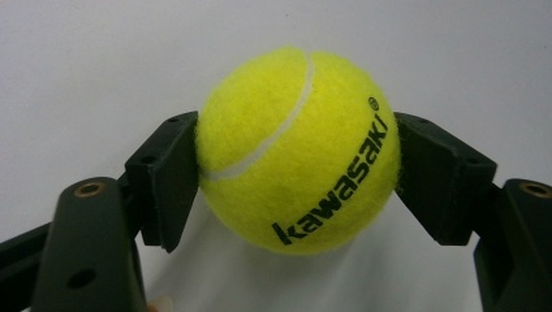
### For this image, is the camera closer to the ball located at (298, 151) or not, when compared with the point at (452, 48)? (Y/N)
Y

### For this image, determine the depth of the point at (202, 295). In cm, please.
10.3 cm

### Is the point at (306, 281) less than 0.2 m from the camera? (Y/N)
Y

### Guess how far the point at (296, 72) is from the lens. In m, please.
0.070 m

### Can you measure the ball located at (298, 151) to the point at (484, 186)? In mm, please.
51 mm

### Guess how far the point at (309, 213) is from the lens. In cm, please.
6.7 cm

